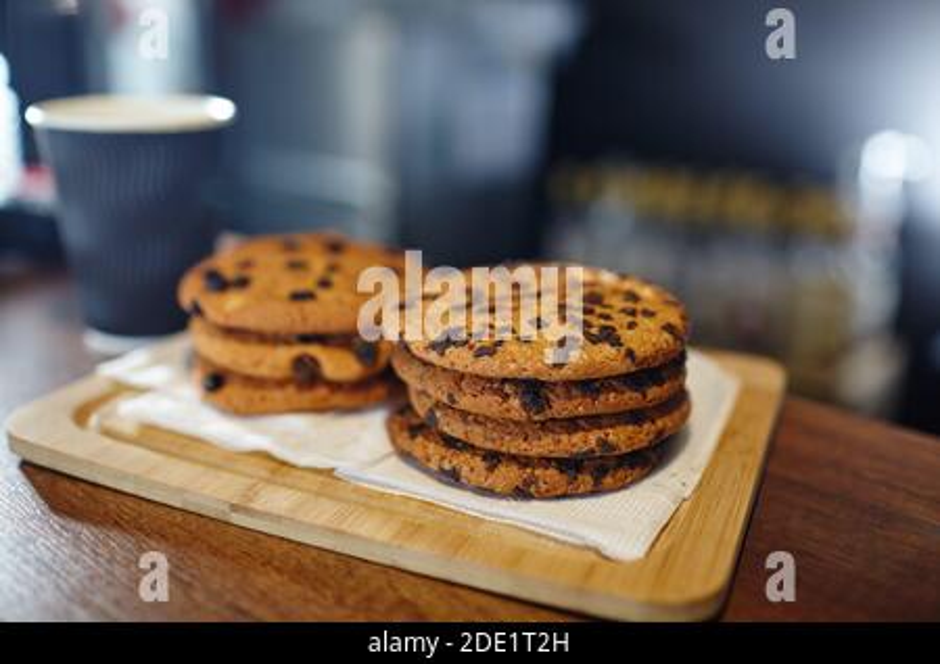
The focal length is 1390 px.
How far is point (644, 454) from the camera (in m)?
0.434
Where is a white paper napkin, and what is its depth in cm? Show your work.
Pixel: (400, 477)
Edges: (111, 408), (688, 489)
Apparent size = sqrt((688 - 111)^2 + (489 - 408)^2) = 583 px
True size ≈ 18.9 cm
Distance = focal length * true size / apparent size = 1390 * 18.9 / 583 = 45.1 cm
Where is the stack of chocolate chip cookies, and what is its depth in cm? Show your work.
Pixel: (550, 401)
Edges: (393, 439), (684, 362)
Apparent size = sqrt((684 - 393)^2 + (439 - 362)^2) = 301 px
True size ≈ 9.1 cm
Distance = focal length * true size / apparent size = 1390 * 9.1 / 301 = 42.0 cm
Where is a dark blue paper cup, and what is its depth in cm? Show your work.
Pixel: (132, 201)
Edges: (132, 97), (132, 339)
Apparent size = 339 - 97 = 242 px
True size ≈ 9.3 cm
Distance = focal length * true size / apparent size = 1390 * 9.3 / 242 = 53.4 cm
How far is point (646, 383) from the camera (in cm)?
42.5
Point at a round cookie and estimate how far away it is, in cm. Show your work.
Pixel: (539, 391)
Edges: (395, 372), (679, 391)
Apparent size = sqrt((679 - 395)^2 + (391 - 372)^2) = 285 px
True size ≈ 8.6 cm
Distance = focal length * true size / apparent size = 1390 * 8.6 / 285 = 41.9 cm
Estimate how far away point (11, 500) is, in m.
0.423
